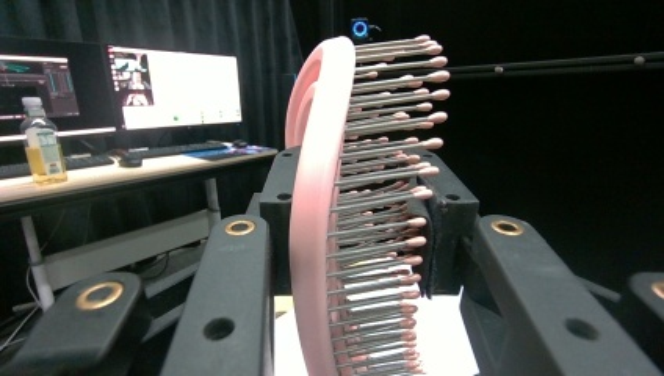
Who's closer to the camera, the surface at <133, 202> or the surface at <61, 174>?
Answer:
The surface at <61, 174>.
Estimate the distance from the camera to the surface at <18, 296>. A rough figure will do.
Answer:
Approx. 1.4 m.
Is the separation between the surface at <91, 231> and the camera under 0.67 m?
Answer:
No.
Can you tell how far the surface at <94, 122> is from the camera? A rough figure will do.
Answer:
Approx. 1.4 m.
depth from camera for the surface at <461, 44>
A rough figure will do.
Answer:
Approx. 1.1 m.
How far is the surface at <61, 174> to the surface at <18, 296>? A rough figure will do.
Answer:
Approx. 0.8 m.
